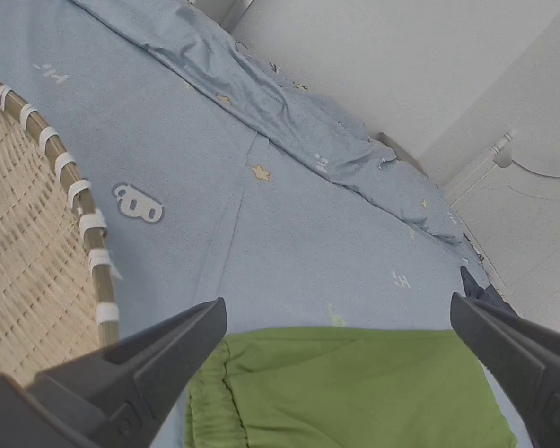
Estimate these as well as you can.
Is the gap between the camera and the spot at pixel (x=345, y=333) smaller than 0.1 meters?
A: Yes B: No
B
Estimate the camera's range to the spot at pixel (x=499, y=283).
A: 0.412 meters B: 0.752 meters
B
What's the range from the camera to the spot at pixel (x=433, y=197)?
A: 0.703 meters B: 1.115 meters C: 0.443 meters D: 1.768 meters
A
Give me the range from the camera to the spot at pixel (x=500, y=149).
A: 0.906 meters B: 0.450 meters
A
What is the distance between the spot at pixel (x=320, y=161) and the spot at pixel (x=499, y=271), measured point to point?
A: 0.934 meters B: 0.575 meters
A
